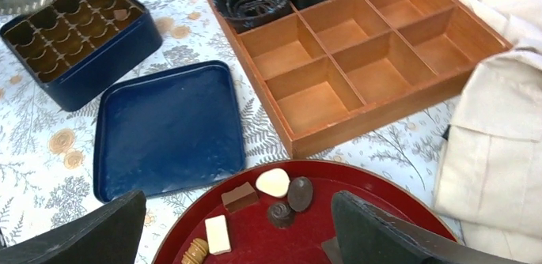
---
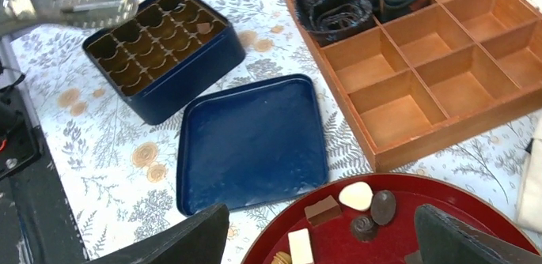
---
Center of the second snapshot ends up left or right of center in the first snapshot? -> left
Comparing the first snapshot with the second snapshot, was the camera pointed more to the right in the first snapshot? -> yes
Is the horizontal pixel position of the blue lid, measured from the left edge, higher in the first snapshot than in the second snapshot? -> no
